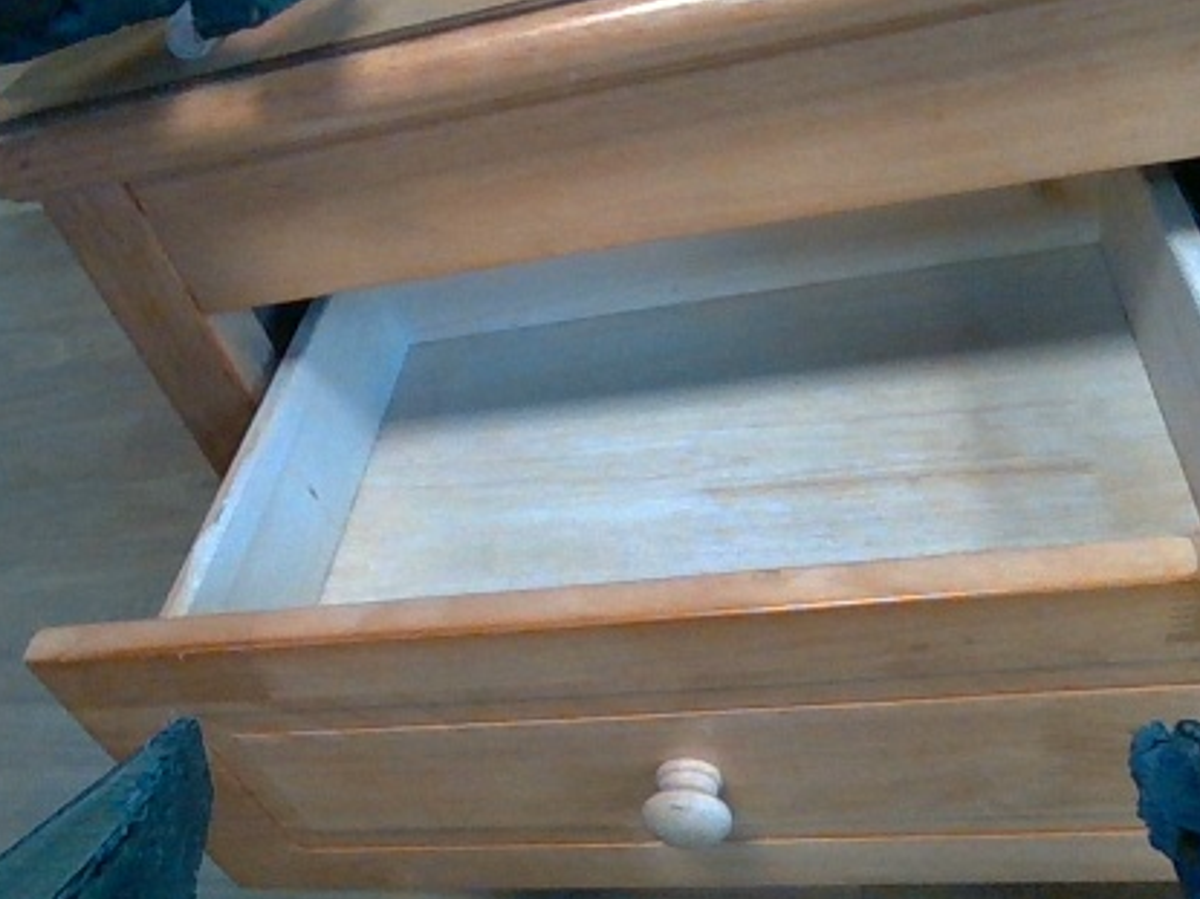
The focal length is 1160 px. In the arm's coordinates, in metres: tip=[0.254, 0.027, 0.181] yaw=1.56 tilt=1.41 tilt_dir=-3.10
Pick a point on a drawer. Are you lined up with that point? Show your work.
Drawer: at (868, 513)
Going straight down, the gripper lands: below the image
Offset right in the image ≈ 0.044 m
Offset up in the image ≈ 0.264 m
Image right, in the arm's axes = (cos(yaw), sin(yaw)) = (cos(1.56), sin(1.56)) = (0.011, 1.000)
Image up, in the arm's axes = (-sin(yaw), cos(yaw)) = (-1.000, 0.011)
Move = offset right × image right + offset up × image up = 0.044 × (0.011, 1.000) + 0.264 × (-1.000, 0.011) = (-0.264, 0.047) m
Goal = tip + move = (0.254, 0.027) + (-0.264, 0.047) = (-0.010, 0.074) m
Distance to move = √((-0.264)² + 0.047²) = 0.268 m
Lined up (within 0.02 m)? 0.268 ≥ 0.02, so no
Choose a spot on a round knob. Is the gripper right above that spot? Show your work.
Round knob: at (683, 816)
Going straight down, the gripper lands: below the image
Offset right in the image ≈ -0.030 m
Offset up in the image ≈ 0.124 m
Image right, in the arm's axes = (cos(yaw), sin(yaw)) = (cos(1.56), sin(1.56)) = (0.011, 1.000)
Image up, in the arm's axes = (-sin(yaw), cos(yaw)) = (-1.000, 0.011)
Move = offset right × image right + offset up × image up = -0.030 × (0.011, 1.000) + 0.124 × (-1.000, 0.011) = (-0.124, -0.029) m
Goal = tip + move = (0.254, 0.027) + (-0.124, -0.029) = (0.130, -0.002) m
Distance to move = √((-0.124)² + (-0.029)²) = 0.127 m
Lined up (within 0.02 m)? 0.127 ≥ 0.02, so no
